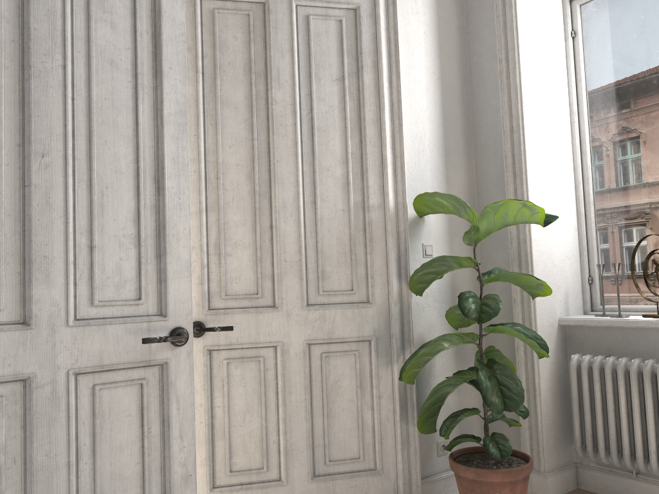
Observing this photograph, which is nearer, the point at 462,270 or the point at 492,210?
the point at 492,210

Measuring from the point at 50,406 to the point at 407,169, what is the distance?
2.05 metres

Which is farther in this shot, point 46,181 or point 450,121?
point 450,121

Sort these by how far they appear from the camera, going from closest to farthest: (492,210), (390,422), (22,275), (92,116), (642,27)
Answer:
(22,275) → (92,116) → (492,210) → (390,422) → (642,27)

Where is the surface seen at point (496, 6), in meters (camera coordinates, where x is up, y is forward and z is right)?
(1.40, 3.27, 0.96)

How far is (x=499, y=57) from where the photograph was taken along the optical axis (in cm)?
325

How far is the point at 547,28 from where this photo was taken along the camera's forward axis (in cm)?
336

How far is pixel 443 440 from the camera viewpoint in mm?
3117

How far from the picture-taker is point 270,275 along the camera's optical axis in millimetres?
2880

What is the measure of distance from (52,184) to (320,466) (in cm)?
181

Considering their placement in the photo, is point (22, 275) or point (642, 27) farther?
point (642, 27)

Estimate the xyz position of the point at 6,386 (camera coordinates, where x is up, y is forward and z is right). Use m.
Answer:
(-0.46, 1.97, -1.12)

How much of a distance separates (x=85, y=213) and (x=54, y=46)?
629mm

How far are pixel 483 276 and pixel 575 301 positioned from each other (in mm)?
825

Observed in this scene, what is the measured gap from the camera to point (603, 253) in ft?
10.9

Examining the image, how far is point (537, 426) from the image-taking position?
306cm

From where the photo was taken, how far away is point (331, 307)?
9.55ft

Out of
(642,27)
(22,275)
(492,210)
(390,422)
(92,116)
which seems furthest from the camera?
(642,27)

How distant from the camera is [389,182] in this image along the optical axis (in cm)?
301

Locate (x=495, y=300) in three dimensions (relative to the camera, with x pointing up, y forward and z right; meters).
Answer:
(-0.22, 2.61, 0.76)

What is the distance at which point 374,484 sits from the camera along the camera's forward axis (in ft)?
9.50

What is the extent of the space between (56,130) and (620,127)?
290cm

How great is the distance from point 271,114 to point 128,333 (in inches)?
52.6
